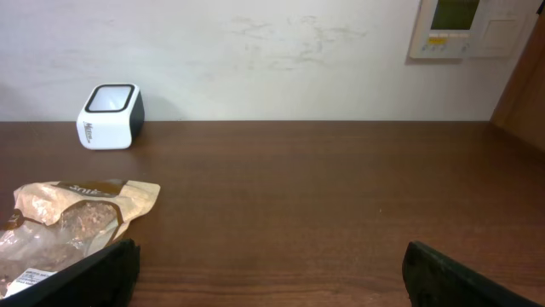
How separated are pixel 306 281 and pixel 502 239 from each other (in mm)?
254

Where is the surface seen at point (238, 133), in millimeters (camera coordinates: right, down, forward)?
(-65, -40, 580)

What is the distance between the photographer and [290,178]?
17.20 inches

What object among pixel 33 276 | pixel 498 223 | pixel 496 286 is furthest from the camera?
pixel 498 223

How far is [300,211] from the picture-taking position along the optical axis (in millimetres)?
368

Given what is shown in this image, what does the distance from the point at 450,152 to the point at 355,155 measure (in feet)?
0.638

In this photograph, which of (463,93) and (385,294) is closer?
(385,294)

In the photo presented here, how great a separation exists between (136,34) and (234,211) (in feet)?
1.372

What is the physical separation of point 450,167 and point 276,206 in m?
0.325

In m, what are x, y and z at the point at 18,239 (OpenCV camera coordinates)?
(-0.247, 0.085, 0.268)

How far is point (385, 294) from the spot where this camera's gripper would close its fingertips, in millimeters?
230

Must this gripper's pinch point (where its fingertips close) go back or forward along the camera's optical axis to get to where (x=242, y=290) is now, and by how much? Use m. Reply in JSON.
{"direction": "forward", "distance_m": 0.173}

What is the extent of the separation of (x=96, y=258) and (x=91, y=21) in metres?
0.608

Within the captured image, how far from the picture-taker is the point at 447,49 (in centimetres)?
59.1

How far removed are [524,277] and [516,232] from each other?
0.258ft

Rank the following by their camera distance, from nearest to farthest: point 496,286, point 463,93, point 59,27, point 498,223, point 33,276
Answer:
point 496,286, point 33,276, point 498,223, point 59,27, point 463,93

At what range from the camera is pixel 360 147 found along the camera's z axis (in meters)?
0.538

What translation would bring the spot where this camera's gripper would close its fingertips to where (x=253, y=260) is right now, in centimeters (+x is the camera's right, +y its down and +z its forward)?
(-1.8, 8.2, 20.3)

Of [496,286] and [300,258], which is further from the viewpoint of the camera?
[300,258]

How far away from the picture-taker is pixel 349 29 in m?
0.561

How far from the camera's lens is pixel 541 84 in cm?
56.4

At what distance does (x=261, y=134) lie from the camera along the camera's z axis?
0.579 m

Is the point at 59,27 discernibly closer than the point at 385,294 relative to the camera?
No

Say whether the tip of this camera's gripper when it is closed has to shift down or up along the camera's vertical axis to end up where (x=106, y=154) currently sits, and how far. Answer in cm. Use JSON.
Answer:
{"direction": "up", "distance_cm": 3.1}

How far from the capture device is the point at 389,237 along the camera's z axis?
0.332 meters

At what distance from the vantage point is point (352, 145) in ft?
1.787

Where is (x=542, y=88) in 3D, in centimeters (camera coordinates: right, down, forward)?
(55.8, -13.1, 56.1)
